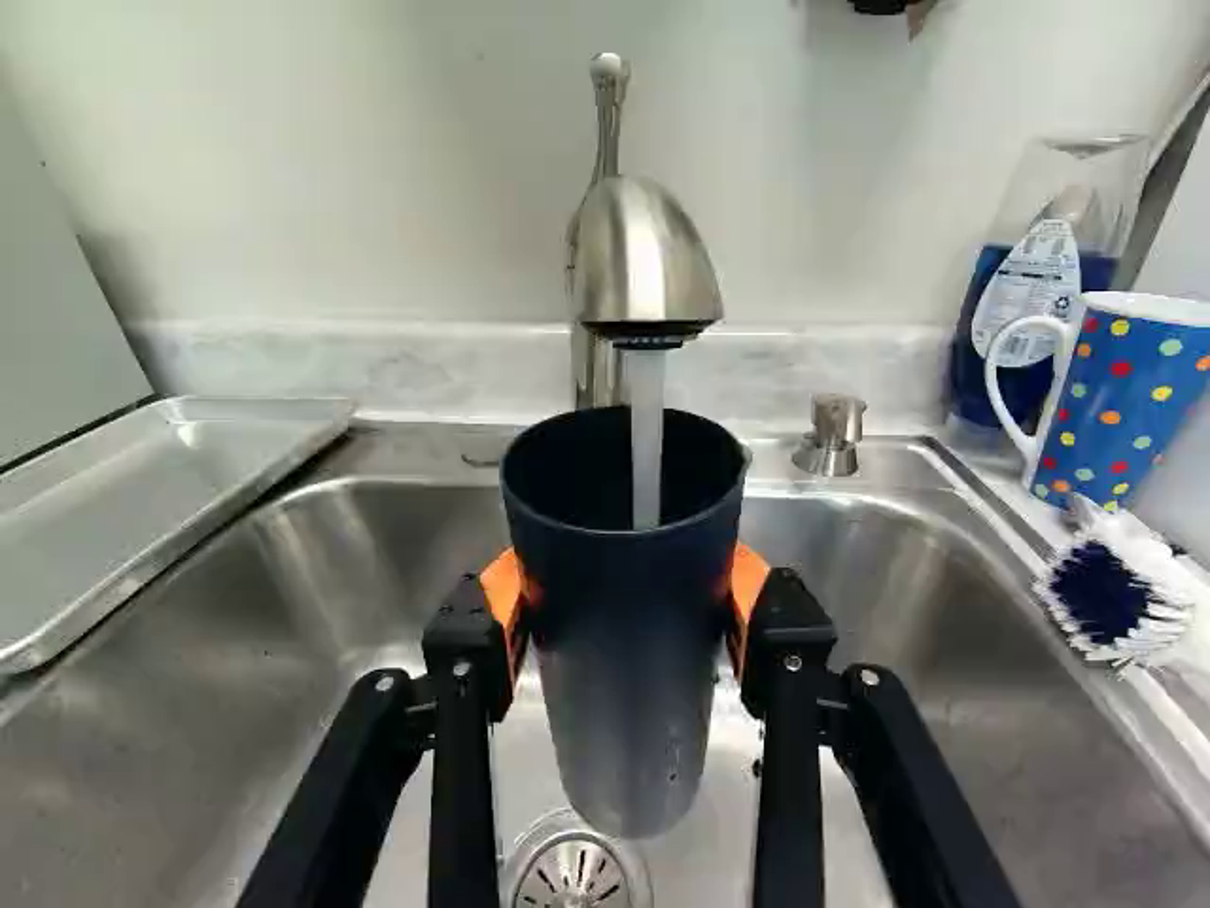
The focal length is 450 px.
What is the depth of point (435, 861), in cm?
8.2
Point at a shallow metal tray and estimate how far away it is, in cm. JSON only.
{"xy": [171, 496], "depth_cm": 44.1}
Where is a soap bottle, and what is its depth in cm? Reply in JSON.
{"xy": [1038, 284], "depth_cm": 33.3}
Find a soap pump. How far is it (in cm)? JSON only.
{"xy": [830, 434], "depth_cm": 37.1}
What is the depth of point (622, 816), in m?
0.156
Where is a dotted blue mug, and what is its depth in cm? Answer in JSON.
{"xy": [1129, 401], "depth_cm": 27.9}
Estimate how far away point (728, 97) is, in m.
0.357
